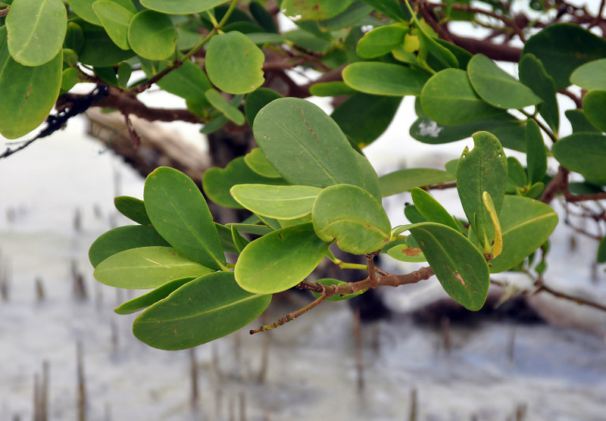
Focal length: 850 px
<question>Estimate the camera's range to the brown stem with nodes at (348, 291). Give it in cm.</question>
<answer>47.3 centimetres</answer>
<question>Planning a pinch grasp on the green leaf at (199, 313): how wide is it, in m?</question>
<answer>0.034 metres</answer>
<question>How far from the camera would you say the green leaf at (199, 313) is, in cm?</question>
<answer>45.8 centimetres</answer>
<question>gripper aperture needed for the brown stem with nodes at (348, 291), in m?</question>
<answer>0.006 metres</answer>
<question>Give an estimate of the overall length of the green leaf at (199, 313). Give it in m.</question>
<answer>0.077 metres</answer>
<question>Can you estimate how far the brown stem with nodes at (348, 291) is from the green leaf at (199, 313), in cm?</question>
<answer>8.4 centimetres</answer>
